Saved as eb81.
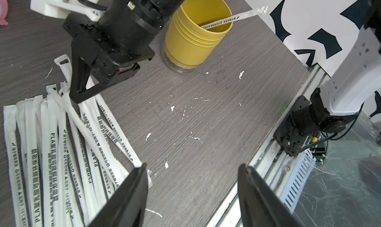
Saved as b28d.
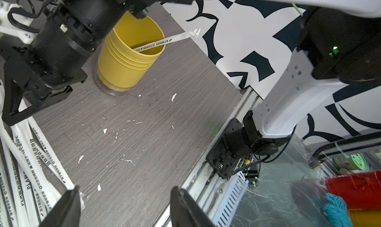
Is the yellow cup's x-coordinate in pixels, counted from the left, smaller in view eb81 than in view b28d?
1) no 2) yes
1)
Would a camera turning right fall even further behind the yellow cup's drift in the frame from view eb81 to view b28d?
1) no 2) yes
2)
